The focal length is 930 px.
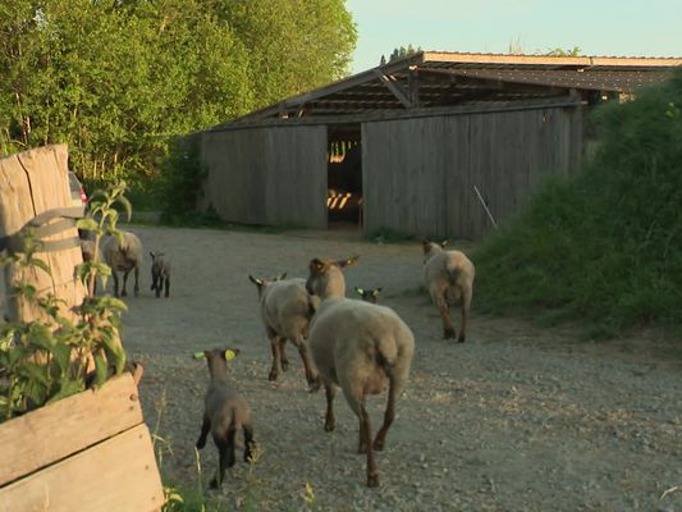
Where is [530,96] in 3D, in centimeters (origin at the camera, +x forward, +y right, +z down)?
(2107, 430, -362)

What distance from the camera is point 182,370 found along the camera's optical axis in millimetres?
8622

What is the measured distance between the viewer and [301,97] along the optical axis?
2406 centimetres

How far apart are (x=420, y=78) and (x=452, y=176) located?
2.98m

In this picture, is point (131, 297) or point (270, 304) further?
point (131, 297)

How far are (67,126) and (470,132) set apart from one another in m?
19.3

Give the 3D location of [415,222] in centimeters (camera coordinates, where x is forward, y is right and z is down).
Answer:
(2057, 164, -75)

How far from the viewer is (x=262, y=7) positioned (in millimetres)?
46273

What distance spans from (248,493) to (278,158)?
786 inches

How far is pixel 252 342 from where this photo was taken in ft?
32.5

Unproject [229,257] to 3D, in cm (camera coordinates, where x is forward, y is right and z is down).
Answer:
(1794, -214, 4)

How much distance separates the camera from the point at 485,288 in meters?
11.8

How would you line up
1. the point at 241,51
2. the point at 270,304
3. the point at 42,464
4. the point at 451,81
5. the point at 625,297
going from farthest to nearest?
the point at 241,51
the point at 451,81
the point at 625,297
the point at 270,304
the point at 42,464

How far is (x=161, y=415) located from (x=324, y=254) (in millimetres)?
11511

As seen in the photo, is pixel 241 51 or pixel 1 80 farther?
pixel 241 51

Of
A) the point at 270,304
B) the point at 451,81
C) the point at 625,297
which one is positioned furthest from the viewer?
the point at 451,81

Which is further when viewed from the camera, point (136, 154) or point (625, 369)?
point (136, 154)

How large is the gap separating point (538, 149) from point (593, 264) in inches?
285

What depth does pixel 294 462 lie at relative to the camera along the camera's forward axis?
593cm

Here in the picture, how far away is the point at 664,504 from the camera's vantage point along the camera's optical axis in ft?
16.6

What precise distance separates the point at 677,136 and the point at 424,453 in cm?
634

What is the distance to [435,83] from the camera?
71.4ft

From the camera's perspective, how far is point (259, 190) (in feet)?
84.4
